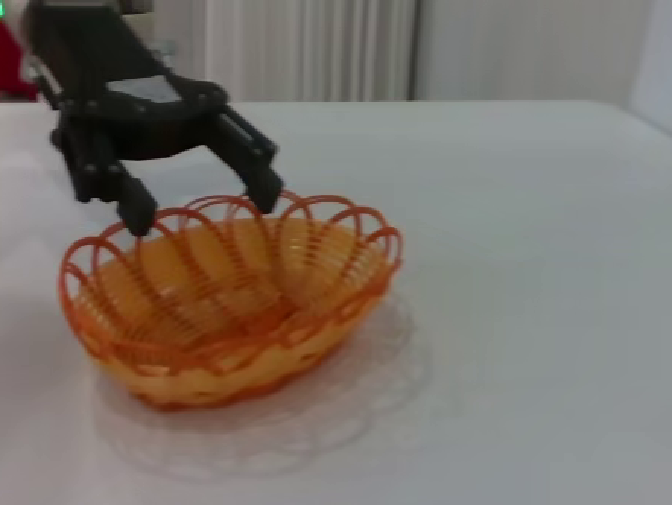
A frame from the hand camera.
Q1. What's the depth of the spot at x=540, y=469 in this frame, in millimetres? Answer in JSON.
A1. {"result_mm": 371}

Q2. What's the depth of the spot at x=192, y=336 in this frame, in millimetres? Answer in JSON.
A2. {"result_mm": 445}

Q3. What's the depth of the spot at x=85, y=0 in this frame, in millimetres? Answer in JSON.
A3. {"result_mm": 462}

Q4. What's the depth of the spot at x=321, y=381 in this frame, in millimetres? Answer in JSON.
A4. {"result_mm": 418}

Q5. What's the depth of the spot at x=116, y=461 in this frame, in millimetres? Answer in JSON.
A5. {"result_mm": 361}

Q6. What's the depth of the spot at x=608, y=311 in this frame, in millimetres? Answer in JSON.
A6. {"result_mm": 497}

